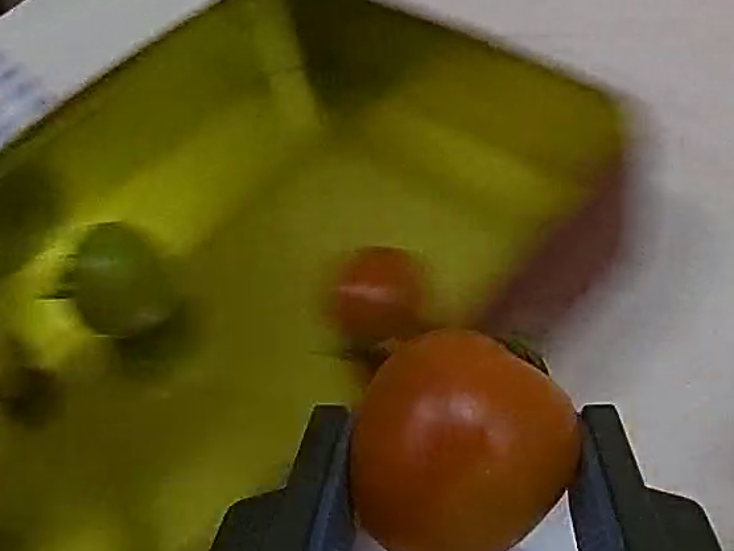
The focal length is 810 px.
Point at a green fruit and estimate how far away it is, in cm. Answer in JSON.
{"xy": [122, 278], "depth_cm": 22.7}
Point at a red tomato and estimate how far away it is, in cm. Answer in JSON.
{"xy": [462, 447], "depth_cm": 10.2}
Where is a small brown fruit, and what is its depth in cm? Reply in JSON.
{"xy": [7, 367], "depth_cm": 22.0}
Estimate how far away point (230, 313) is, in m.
0.25
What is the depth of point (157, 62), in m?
0.28
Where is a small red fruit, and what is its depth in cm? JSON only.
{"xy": [379, 291], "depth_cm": 21.3}
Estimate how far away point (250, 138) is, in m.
0.30
